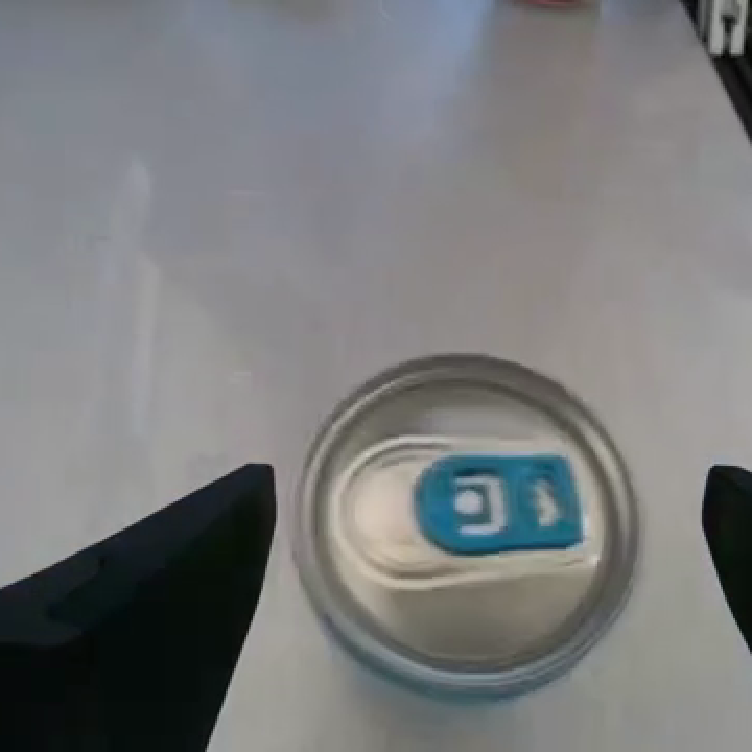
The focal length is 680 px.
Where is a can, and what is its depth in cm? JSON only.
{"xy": [466, 539], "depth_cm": 23.3}
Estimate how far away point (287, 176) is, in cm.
31.8
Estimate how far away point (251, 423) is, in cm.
25.3
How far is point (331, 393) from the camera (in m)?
0.260
